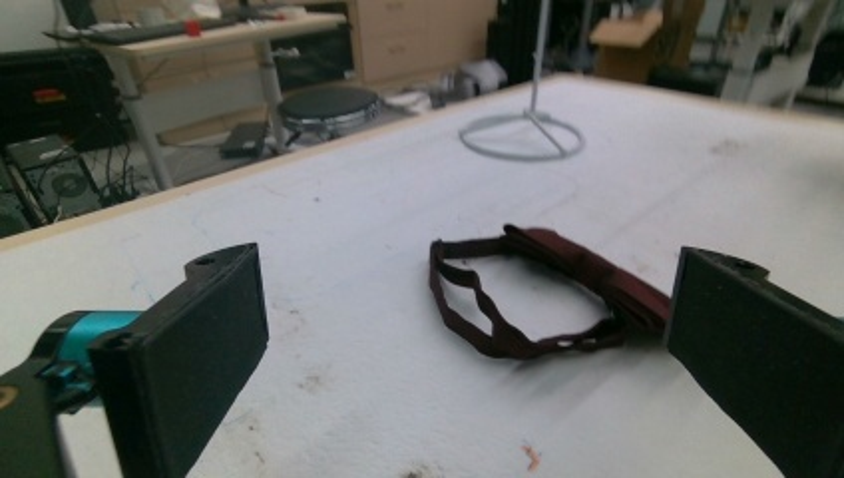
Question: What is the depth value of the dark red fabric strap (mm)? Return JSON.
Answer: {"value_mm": 222}

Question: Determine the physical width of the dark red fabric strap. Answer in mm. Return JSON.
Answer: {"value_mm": 112}

